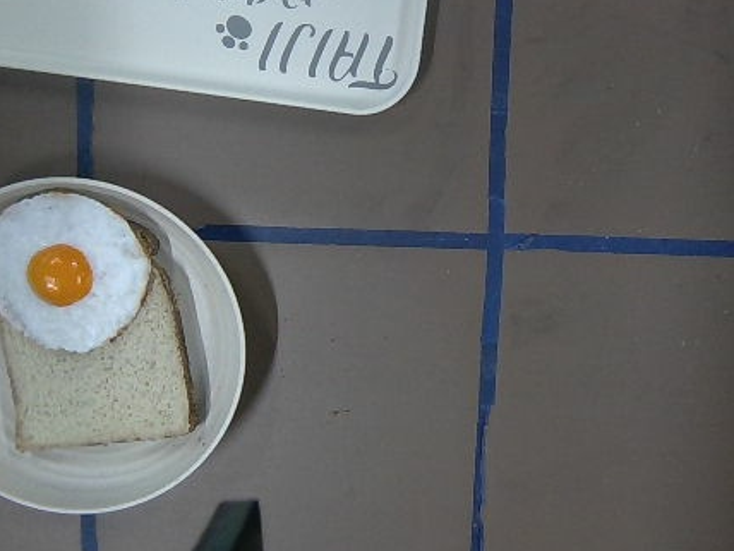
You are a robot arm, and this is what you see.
The camera depth at point x=643, y=289 is 18.7 inches.
Point x=343, y=387 is at a depth of 19.7 inches.
The range from the camera to point x=450, y=505 is 20.0 inches.
Measured from the camera, point x=371, y=193 is 18.8 inches away.
The estimated distance from point x=643, y=289 to point x=427, y=201 is 5.6 inches.
From the lens, point x=285, y=357 is about 19.7 inches away.
The distance separating point x=343, y=387 and point x=371, y=193 is roughly 4.8 inches.
